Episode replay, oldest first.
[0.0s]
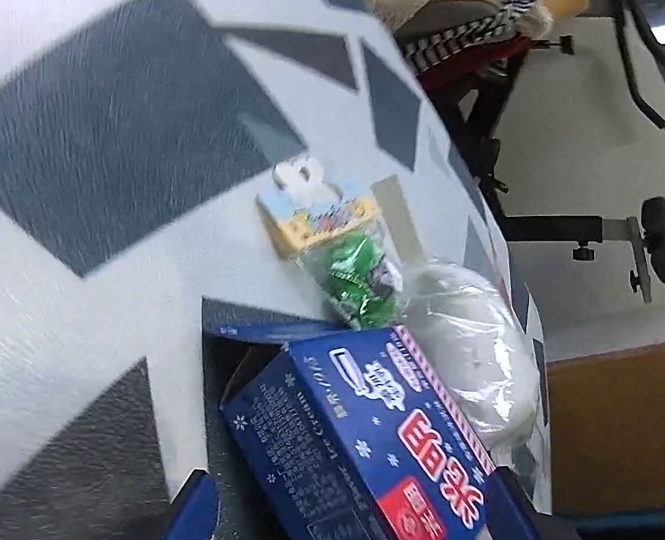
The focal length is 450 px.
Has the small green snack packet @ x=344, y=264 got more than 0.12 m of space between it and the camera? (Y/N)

Y

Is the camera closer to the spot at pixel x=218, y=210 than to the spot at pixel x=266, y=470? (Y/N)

N

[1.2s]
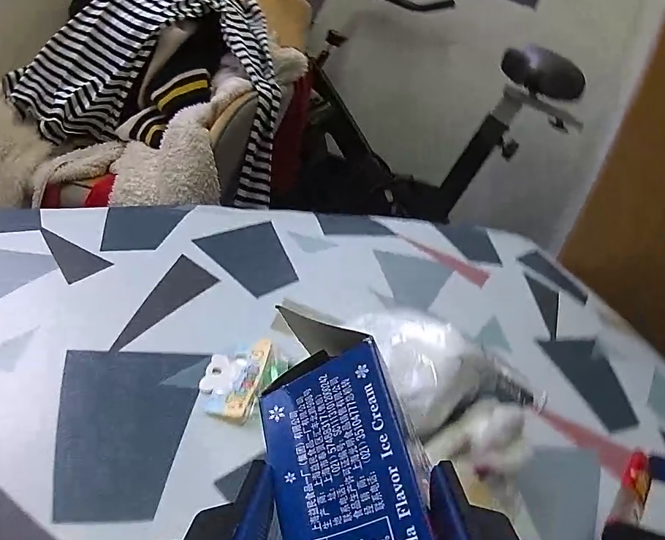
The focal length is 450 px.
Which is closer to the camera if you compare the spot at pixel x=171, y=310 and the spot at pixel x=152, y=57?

spot at pixel x=171, y=310

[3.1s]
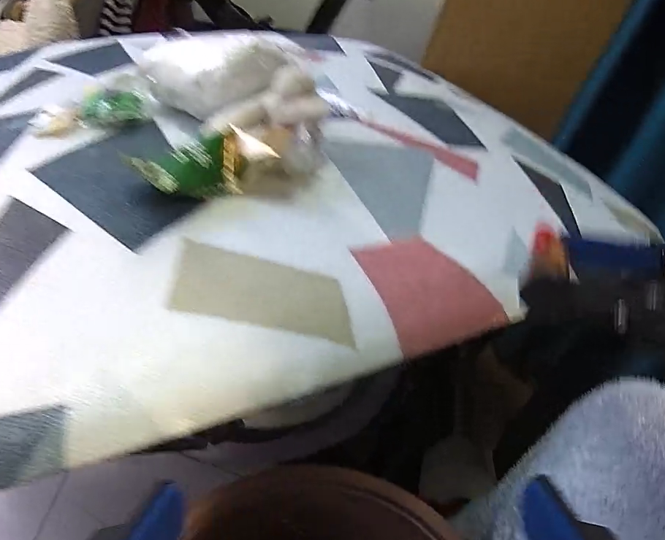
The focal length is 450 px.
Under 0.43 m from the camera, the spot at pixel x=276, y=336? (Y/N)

Y

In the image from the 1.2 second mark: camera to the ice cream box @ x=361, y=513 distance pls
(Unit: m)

0.090

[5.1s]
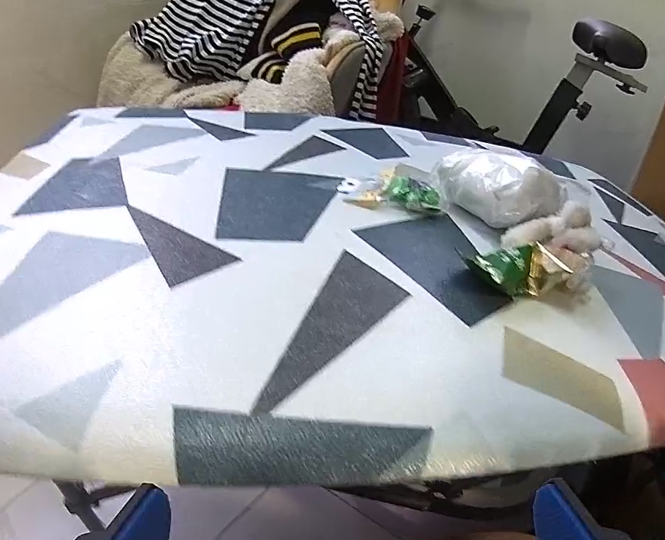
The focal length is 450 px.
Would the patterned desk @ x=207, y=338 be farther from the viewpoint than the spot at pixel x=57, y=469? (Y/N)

Y

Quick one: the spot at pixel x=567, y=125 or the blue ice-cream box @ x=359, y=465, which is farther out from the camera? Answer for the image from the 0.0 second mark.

spot at pixel x=567, y=125

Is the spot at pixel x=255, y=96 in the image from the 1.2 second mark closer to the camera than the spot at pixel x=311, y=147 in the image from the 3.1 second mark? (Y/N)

N

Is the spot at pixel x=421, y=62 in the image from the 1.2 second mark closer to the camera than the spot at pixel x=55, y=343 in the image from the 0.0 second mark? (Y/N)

N

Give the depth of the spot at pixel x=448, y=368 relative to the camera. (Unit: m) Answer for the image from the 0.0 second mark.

0.212

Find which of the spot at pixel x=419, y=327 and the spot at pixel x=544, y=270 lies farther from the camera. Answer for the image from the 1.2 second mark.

spot at pixel x=544, y=270

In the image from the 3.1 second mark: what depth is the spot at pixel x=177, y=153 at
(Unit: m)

0.231

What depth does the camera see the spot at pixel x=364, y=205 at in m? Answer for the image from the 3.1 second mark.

0.289

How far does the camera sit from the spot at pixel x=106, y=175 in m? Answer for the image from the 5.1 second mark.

0.397

